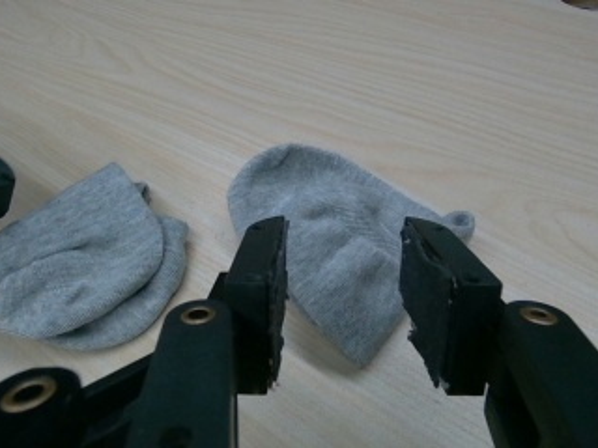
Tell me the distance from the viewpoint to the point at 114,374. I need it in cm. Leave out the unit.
6.7

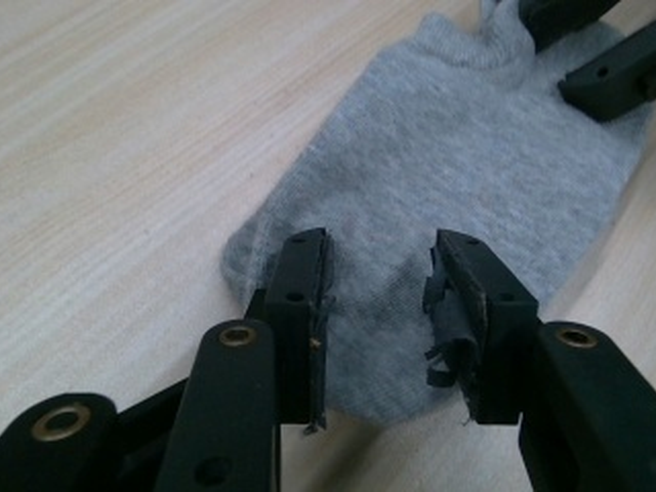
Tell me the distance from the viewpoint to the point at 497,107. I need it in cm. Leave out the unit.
14.8

